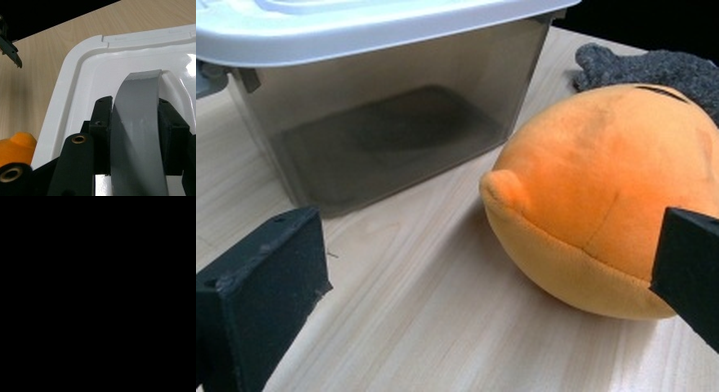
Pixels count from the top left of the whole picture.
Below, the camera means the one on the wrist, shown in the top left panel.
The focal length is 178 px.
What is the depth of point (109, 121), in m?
0.080
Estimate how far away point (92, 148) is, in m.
0.065
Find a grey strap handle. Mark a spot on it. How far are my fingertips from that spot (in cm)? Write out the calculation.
Where the fingertips would meet: at (127, 111), depth ≈ 11.2 cm
Grey strap handle: at (140, 89), depth ≈ 9.1 cm
Ahead = object depth - fingertip depth = 9.1 - 11.2 = -2.1 cm
Right of the fingertips ≈ 0.5 cm
Down from the fingertips ≈ -1.3 cm
Distance = √(ahead² + right² + down²) = √((-2.1)² + 0.5² + (-1.3)²) = 2.5 cm
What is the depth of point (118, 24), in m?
0.413
